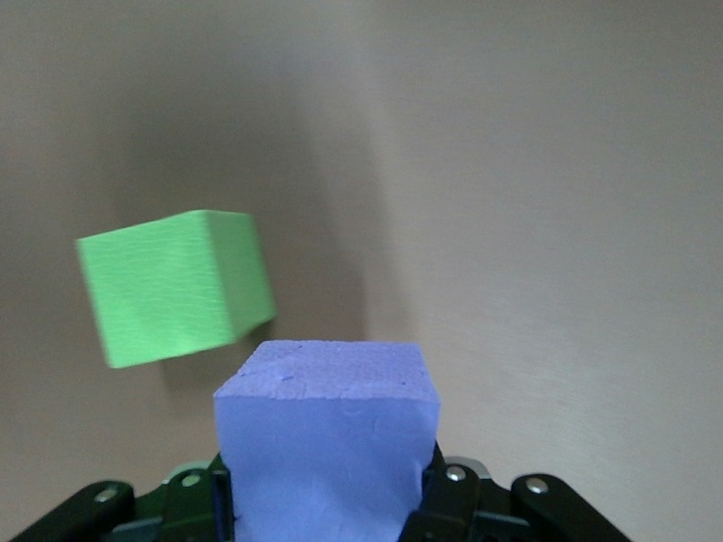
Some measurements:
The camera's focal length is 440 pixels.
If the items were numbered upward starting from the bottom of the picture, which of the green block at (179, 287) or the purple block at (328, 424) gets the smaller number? the purple block
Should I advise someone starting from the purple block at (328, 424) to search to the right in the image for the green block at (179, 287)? no
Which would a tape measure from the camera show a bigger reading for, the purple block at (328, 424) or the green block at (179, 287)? the green block
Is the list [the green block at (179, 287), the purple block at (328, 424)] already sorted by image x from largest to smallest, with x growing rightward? no
